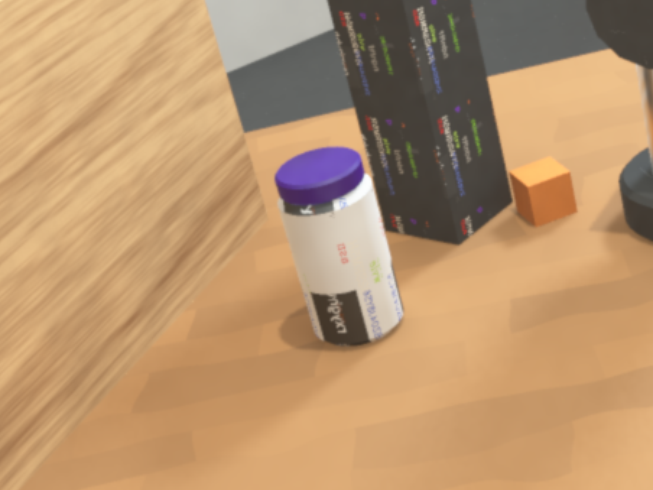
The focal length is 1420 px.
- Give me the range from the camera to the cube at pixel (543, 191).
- 102 cm.
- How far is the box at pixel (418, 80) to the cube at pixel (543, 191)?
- 13 cm.
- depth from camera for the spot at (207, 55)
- 108 cm.
